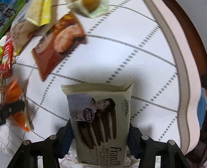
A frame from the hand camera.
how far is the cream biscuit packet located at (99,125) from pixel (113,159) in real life They're about 48 mm apart.
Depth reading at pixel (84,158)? I'd say 82 mm.
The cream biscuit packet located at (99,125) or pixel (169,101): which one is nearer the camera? The nearer one is the cream biscuit packet located at (99,125).
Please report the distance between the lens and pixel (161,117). Around 100 mm.
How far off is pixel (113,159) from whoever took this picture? 79 mm.
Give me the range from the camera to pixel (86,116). Its depth is about 78 mm.
